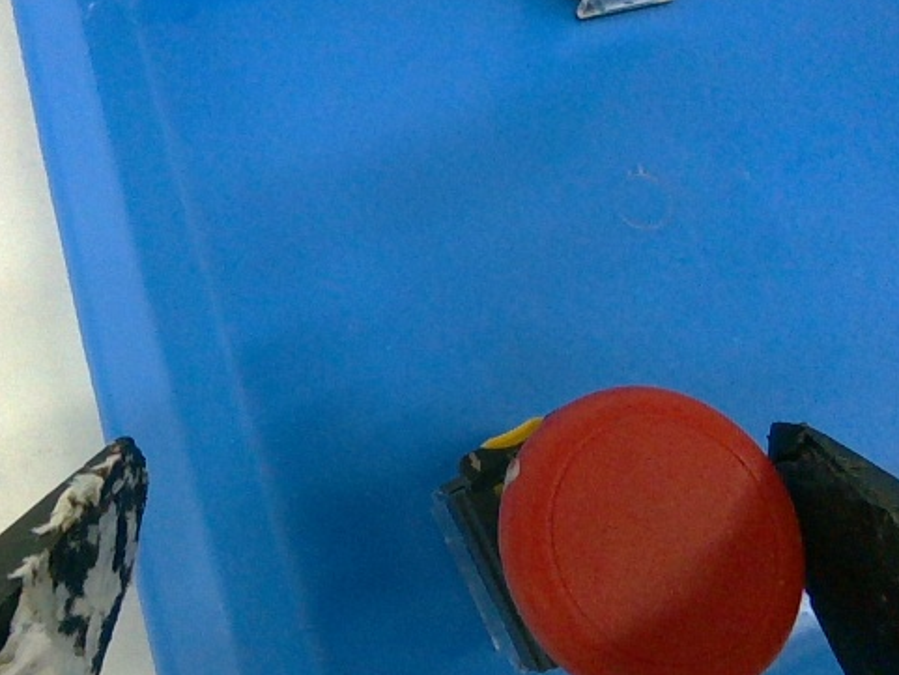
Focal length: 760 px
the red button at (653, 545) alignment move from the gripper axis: right 21 mm / down 1 mm
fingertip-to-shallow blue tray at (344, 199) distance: 100 mm
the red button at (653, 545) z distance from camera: 90 mm
